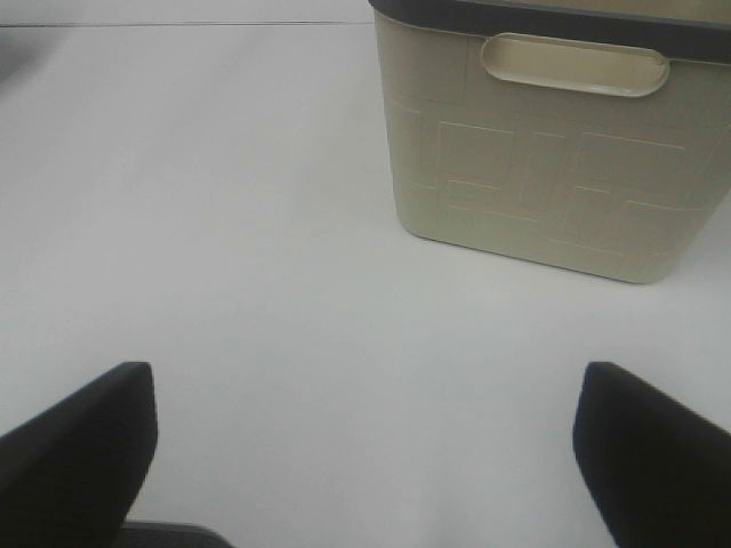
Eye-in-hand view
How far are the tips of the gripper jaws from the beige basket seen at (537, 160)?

The gap is 10.8 inches.

